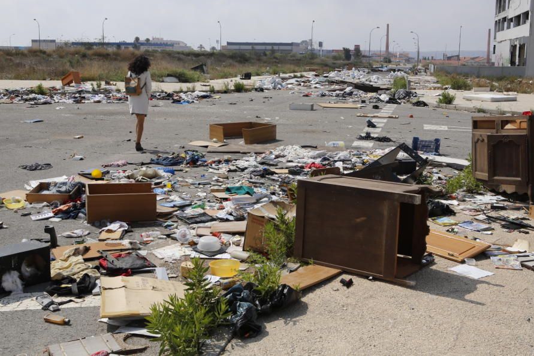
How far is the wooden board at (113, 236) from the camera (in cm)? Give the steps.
Edges: (98, 236), (124, 234)
Physical size ≈ 28.0 cm
Size in pixels = √((124 − 98)² + (236 − 234)²) = 26 px
Focal length ≈ 530 px
Distance from the camera = focal length × physical size ÷ size in pixels = 530 × 28.0 ÷ 26 = 570.8 cm
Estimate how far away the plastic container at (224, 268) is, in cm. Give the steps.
Edges: (209, 268), (239, 268)
Physical size ≈ 27.7 cm
Size in pixels = 239 − 209 = 30 px
Distance from the camera = focal length × physical size ÷ size in pixels = 530 × 27.7 ÷ 30 = 489.4 cm
